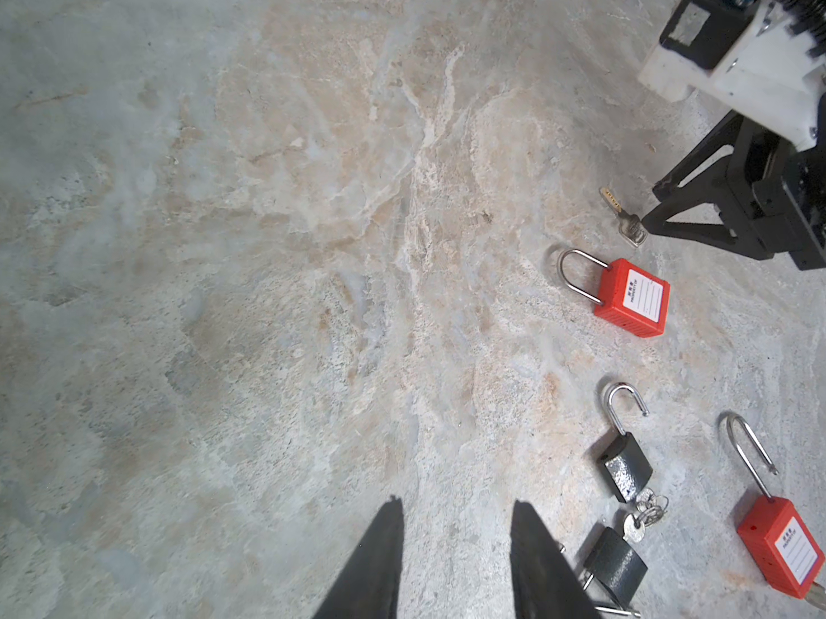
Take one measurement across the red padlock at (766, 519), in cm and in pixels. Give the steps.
Actual span ~ 4.4 cm
Endpoints: (739, 535), (793, 505)
Apparent span = sqrt((793 - 739)**2 + (535 - 505)**2) = 62 px
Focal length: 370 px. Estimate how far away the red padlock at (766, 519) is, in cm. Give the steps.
Depth = focal length * actual span / apparent span = 370 * 4.4 / 62 = 26.3 cm
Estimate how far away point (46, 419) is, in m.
0.172
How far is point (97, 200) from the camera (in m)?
0.196
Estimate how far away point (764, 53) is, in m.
0.173
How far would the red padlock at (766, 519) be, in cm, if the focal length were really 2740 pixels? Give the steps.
Depth = focal length * actual span / apparent span = 2740 * 4.4 / 62 = 194.5 cm
